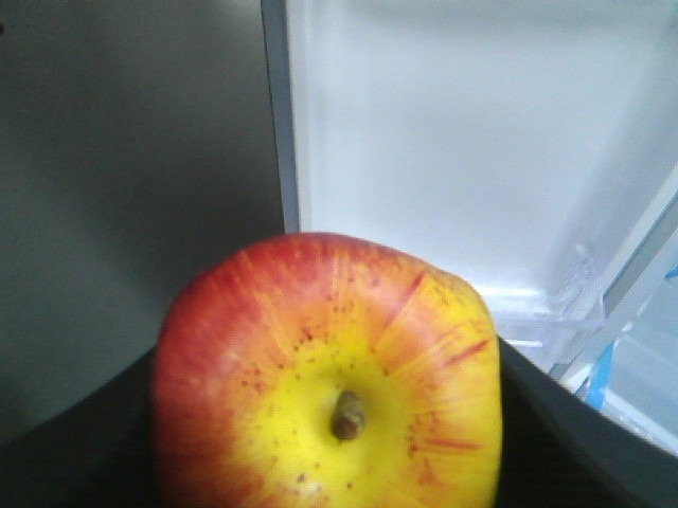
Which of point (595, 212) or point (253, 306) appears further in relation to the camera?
point (595, 212)

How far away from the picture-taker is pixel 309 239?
9.4 centimetres

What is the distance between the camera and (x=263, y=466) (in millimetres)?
76

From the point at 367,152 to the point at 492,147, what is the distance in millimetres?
106

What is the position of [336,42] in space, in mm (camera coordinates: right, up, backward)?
(-7, 135, -364)

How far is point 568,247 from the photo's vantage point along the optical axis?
1.781 feet

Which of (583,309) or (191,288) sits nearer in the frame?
(191,288)

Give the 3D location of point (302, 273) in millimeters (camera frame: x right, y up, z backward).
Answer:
(-7, -6, -87)

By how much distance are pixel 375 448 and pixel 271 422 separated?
0.060 ft

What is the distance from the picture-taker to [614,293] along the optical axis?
56.7 cm

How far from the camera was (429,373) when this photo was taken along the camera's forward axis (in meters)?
0.082

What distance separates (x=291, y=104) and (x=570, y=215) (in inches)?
11.67

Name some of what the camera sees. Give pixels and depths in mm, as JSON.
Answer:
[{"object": "apple", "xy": [328, 369], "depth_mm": 84}]

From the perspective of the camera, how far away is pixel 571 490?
0.208 ft

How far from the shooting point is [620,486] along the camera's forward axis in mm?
65

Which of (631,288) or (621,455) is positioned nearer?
(621,455)

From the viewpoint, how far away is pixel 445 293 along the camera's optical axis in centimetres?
9.2

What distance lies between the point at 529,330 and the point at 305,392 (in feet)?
1.676
